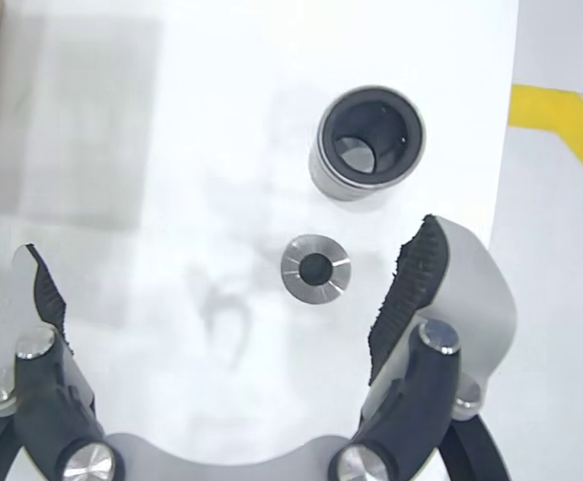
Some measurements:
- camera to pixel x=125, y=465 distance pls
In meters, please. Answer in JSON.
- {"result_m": 0.058}
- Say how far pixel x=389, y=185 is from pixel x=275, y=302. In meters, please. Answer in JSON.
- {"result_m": 0.115}
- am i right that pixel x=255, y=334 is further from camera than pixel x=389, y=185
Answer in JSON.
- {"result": true}
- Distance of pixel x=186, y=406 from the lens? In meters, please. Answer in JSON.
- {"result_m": 0.253}
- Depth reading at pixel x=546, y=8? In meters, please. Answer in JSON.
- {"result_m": 0.869}
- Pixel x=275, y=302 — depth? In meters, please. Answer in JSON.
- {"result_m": 0.251}
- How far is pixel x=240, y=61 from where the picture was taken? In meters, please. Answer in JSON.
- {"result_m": 0.244}
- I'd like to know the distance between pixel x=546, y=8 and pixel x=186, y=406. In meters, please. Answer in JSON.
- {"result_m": 1.144}
